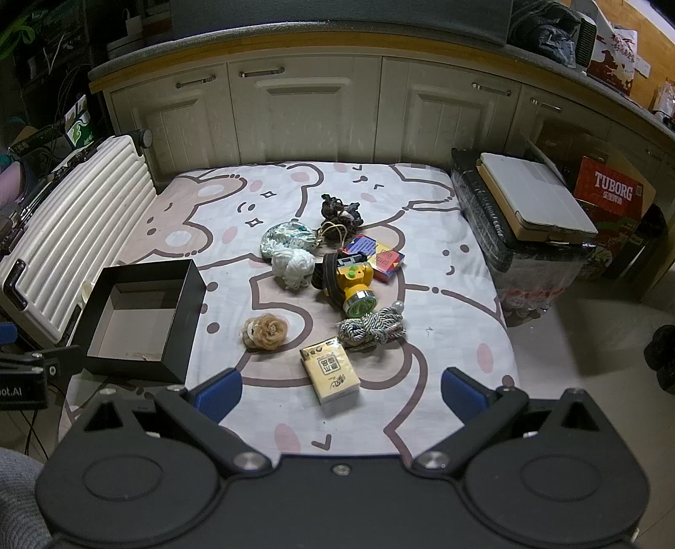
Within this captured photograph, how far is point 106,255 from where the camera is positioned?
51.9 centimetres

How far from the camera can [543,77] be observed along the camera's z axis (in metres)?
0.506

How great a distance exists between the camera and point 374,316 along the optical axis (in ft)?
1.381

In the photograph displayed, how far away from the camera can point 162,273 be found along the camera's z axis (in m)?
0.453

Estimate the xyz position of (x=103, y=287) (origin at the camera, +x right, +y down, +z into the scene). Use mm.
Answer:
(-421, -10, 430)

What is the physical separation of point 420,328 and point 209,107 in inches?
27.30

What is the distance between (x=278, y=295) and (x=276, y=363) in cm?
11.5

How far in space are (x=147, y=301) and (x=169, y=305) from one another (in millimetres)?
54

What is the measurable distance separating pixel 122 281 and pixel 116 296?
0.120 ft

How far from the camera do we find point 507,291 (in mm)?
571

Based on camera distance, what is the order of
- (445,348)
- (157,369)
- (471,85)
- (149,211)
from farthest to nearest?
(149,211), (471,85), (445,348), (157,369)

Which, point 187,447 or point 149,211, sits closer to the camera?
point 187,447

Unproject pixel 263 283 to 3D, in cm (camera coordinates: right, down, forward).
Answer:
(-13.1, -1.5, 49.6)

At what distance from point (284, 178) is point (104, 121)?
0.582m

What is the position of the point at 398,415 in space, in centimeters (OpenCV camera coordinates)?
(6.8, 15.5, 37.3)

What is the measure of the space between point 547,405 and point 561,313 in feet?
2.616

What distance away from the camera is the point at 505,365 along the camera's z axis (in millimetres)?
421

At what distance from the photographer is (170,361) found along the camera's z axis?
1.161ft

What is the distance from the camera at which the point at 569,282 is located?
0.560m

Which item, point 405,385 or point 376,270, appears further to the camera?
point 376,270

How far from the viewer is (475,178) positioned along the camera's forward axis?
604mm

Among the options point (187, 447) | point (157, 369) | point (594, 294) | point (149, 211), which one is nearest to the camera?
point (187, 447)

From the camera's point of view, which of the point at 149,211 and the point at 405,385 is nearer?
the point at 405,385
